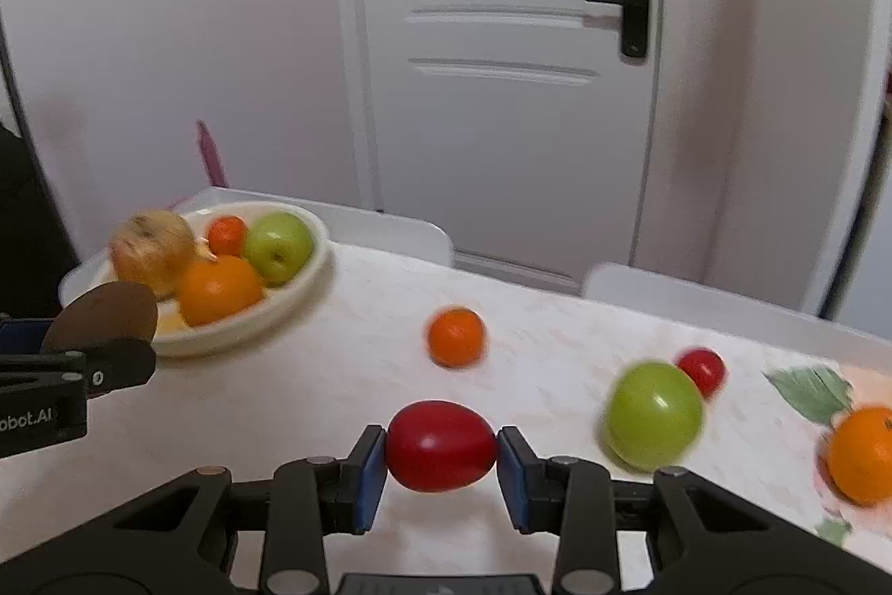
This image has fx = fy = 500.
nearest pick (the green apple, the table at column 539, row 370) = the green apple
the kiwi depth from viewpoint = 17.1 cm
distance from camera to the red oval tomato = 12.9 cm
the small tangerine distance from lens = 29.3 cm
